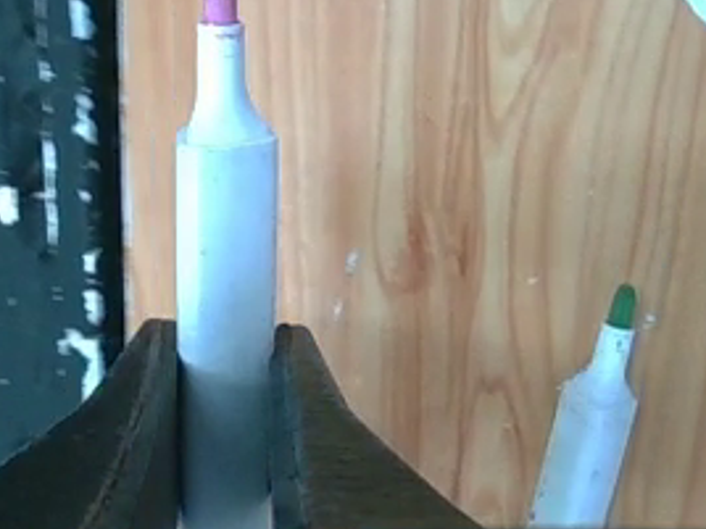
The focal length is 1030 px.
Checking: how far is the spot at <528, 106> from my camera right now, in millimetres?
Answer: 178 millimetres.
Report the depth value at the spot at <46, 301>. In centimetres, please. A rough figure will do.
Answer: 21 centimetres.
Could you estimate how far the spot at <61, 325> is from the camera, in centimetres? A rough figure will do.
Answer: 21 centimetres.
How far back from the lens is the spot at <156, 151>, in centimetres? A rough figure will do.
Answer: 20 centimetres.
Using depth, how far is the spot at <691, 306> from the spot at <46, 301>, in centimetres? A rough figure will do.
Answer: 13 centimetres.
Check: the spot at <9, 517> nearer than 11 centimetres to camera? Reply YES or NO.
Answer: YES.
